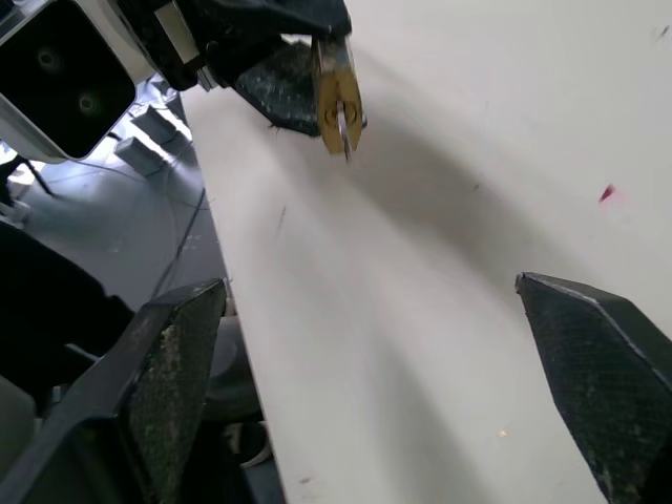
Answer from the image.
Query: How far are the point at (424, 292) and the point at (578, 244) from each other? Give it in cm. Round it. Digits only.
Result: 6
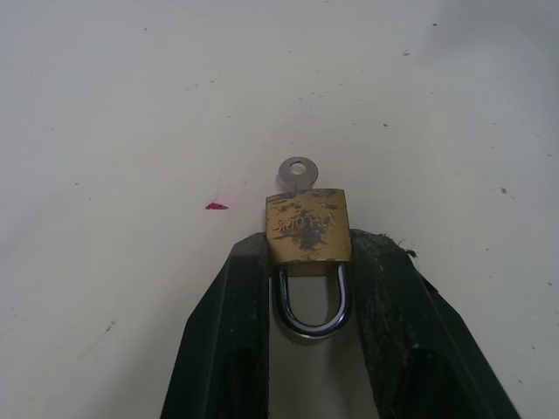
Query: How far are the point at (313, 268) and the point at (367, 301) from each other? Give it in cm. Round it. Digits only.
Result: 2
